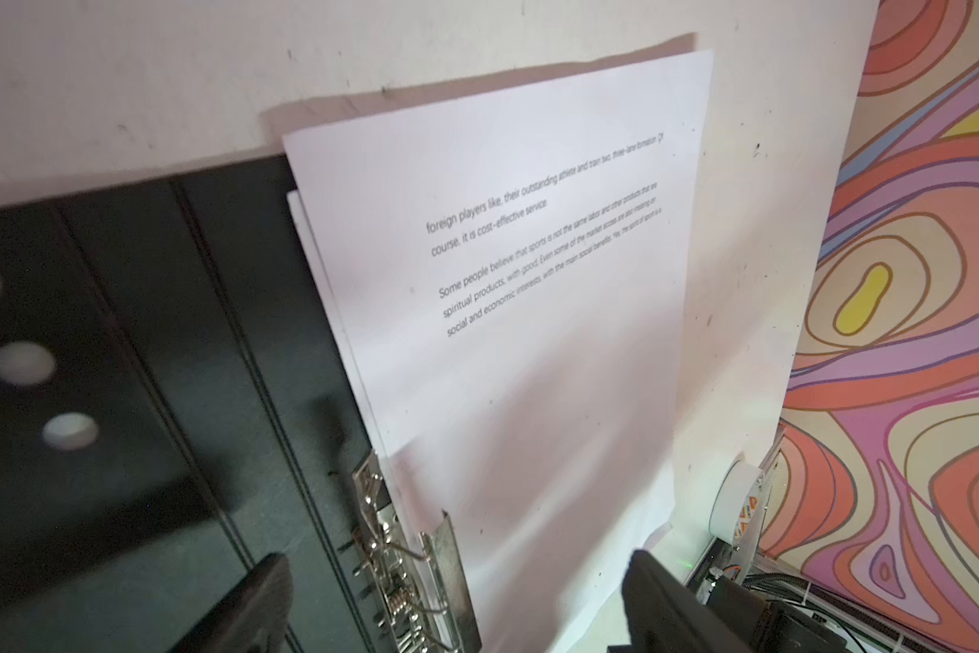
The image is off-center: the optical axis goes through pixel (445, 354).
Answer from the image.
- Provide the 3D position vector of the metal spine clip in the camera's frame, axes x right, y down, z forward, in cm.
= (-2.2, 6.1, 13.8)
